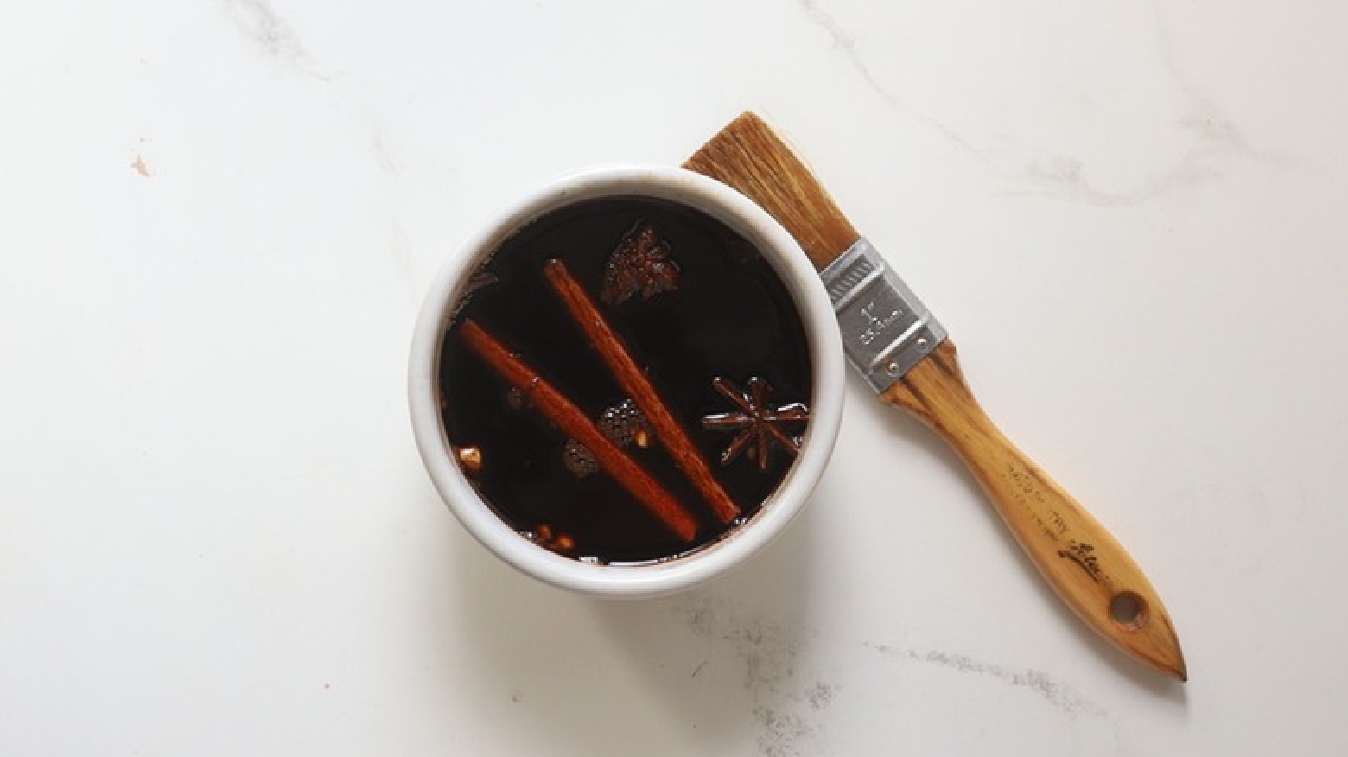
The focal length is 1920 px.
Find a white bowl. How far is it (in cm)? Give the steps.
Location: (737, 536)
Edge pixels: (457, 515), (802, 253)
Size in the image = sqrt((802 - 457)^2 + (515 - 253)^2) = 433 px
True size: about 11.3 cm
Depth = focal length * true size / size in the image = 1920 * 11.3 / 433 = 50.1 cm
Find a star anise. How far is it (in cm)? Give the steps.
Location: (756, 422)
Edge pixels: (707, 415), (799, 438)
Size in the image = sqrt((799 - 707)^2 + (438 - 415)^2) = 95 px
True size: about 2.5 cm
Depth = focal length * true size / size in the image = 1920 * 2.5 / 95 = 50.5 cm
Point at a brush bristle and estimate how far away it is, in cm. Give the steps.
Location: (776, 185)
Edge pixels: (718, 133), (845, 248)
Size in the image = sqrt((845 - 718)^2 + (248 - 133)^2) = 171 px
True size: about 4.8 cm
Depth = focal length * true size / size in the image = 1920 * 4.8 / 171 = 53.9 cm
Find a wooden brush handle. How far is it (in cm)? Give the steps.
Location: (960, 419)
Edge pixels: (726, 128), (1182, 678)
Size in the image = sqrt((1182 - 726)^2 + (678 - 128)^2) = 714 px
True size: about 20.3 cm
Depth = focal length * true size / size in the image = 1920 * 20.3 / 714 = 54.6 cm
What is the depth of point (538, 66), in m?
0.56
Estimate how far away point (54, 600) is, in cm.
55.9
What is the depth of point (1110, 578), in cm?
54.6
